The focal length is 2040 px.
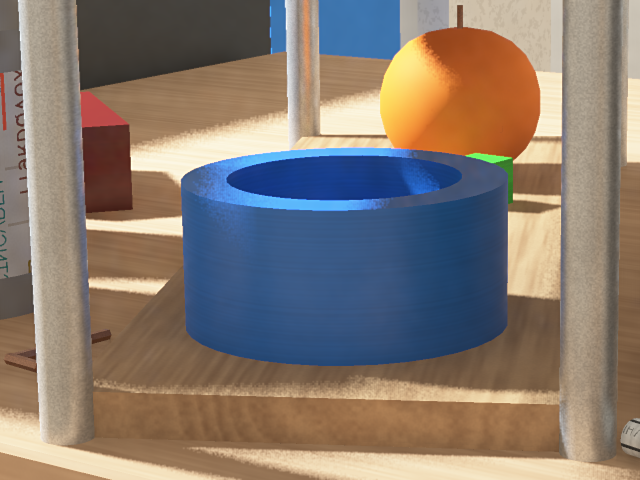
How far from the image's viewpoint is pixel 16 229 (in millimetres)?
729

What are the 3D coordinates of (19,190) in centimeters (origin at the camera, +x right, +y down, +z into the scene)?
(-10.7, -1.8, 72.7)

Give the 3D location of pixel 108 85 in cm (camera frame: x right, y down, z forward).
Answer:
(-13.4, -9.8, 129.2)

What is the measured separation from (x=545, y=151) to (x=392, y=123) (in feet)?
0.35

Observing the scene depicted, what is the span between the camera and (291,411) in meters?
0.59

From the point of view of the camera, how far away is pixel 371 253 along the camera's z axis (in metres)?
0.61

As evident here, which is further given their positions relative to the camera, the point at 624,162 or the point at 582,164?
the point at 624,162

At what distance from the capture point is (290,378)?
60.4 centimetres

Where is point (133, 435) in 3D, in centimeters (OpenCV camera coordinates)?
(-5.4, 5.7, 59.6)

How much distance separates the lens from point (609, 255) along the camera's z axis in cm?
55.6

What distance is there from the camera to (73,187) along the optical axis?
0.58 m

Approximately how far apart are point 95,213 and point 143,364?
29.5cm

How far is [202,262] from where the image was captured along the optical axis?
0.63 m

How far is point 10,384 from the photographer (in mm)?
652

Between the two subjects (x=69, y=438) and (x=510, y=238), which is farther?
(x=510, y=238)

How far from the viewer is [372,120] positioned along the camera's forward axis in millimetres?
1141

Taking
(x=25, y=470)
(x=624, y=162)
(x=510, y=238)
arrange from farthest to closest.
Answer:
(x=624, y=162) → (x=510, y=238) → (x=25, y=470)

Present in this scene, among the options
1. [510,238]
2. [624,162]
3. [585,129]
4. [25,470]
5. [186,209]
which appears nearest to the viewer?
[585,129]

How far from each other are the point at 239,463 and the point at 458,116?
32.5cm

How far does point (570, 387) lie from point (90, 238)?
1.114ft

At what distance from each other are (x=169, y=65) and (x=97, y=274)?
1.939ft
